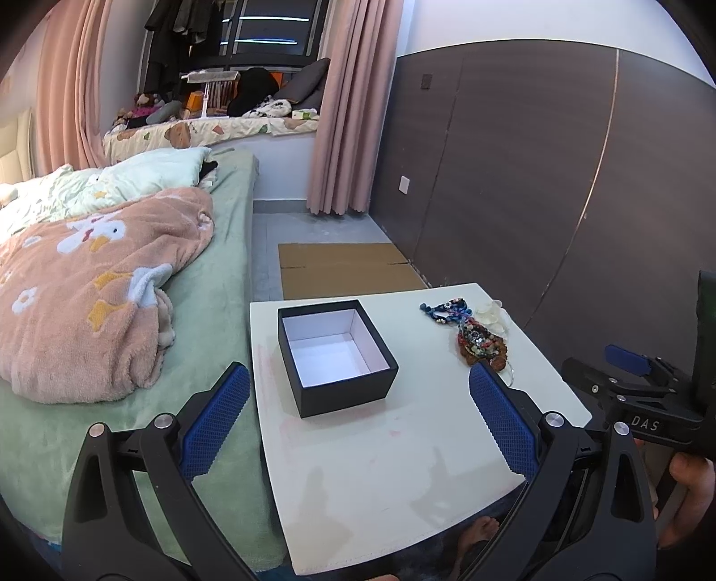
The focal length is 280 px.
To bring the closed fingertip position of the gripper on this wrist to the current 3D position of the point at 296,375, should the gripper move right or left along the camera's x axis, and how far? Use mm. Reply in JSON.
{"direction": "left", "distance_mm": 59}

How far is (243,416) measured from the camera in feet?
0.84

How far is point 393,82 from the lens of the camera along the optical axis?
4.723ft

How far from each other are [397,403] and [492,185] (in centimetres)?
89.3

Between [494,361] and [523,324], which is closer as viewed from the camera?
[494,361]

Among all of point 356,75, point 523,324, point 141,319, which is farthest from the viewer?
point 356,75

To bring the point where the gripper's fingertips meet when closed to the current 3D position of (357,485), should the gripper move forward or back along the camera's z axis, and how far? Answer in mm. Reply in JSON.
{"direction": "forward", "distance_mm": 83}

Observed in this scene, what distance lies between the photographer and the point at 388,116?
1.56 metres

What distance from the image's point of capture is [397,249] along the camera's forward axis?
5.272 ft

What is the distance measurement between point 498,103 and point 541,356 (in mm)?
915

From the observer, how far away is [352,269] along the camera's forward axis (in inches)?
53.33

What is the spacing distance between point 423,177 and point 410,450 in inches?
51.61

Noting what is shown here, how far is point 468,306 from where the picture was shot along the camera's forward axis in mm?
480

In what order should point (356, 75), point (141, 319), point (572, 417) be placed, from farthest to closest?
point (356, 75), point (572, 417), point (141, 319)

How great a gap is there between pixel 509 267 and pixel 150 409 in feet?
3.30

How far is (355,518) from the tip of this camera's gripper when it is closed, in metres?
0.18

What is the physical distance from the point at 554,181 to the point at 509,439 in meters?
0.86

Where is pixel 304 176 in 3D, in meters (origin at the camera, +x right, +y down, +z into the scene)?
(-0.357, -0.736, 1.715)

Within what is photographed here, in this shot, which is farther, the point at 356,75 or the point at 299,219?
the point at 299,219

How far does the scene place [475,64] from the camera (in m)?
0.80

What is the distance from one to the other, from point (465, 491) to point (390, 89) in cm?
199.1

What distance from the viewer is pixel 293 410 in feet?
0.89

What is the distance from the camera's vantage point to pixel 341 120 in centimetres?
141.7

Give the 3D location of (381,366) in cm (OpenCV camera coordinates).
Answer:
(2.6, 9.1, 30.4)

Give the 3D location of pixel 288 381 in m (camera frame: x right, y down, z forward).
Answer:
(-0.081, 0.111, 0.302)

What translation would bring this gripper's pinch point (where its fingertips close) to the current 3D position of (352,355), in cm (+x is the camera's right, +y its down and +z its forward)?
(-0.7, 5.4, 22.0)
